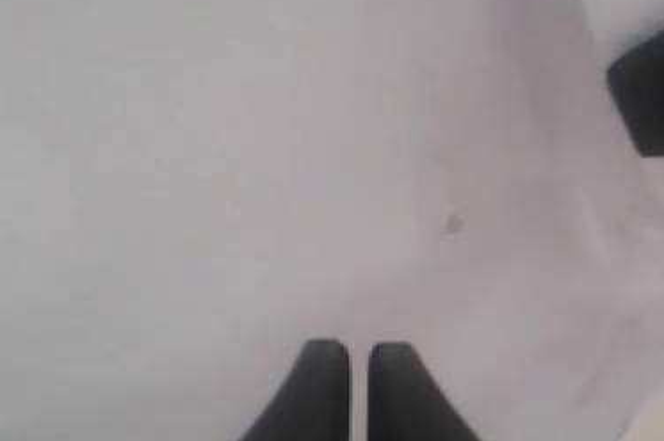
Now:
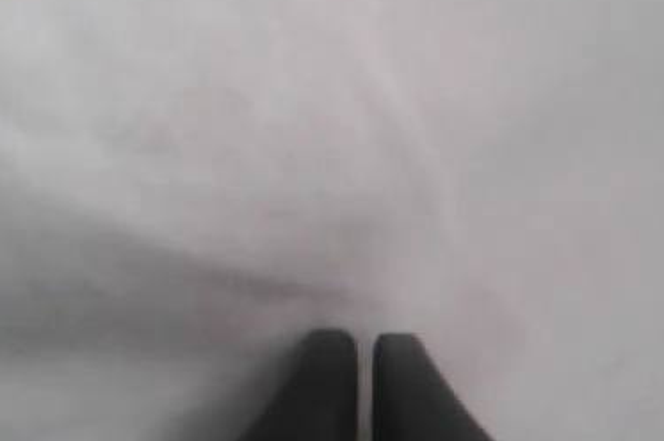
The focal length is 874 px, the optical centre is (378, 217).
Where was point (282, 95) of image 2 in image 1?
[55, 237]
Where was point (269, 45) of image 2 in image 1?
[40, 204]
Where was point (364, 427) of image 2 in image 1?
on the gripper
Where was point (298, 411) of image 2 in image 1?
on the gripper
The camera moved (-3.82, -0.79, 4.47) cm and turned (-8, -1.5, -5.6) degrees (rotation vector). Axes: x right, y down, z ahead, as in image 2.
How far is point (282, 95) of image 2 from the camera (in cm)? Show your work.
Same point in image 1: (55, 237)
Lens distortion: small
With the camera's turn undone = (55, 237) rotated by (8, 1.5, 5.6) degrees = (84, 84)
Shift in x = 84 - 282 = -198 px
Pixels from centre = 84 - 378 = -294 px
Depth = (focal length * move right - pixels from centre * move ahead) / shift = (874 * (-3.82) - (-294) * 4.47) / (-198) = (-3338.68 - (-1314.18)) / (-198) = -2024.5 / (-198) = 10.2 cm
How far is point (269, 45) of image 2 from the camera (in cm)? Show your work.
Same point in image 1: (40, 204)
Lens distortion: small
With the camera's turn undone = (40, 204) rotated by (8, 1.5, 5.6) degrees = (70, 50)
Shift in x = 70 - 269 = -199 px
Pixels from centre = 70 - 378 = -308 px
Depth = (focal length * move right - pixels from centre * move ahead) / shift = (874 * (-3.82) - (-308) * 4.47) / (-199) = (-3338.68 - (-1376.76)) / (-199) = -1961.92 / (-199) = 9.9 cm
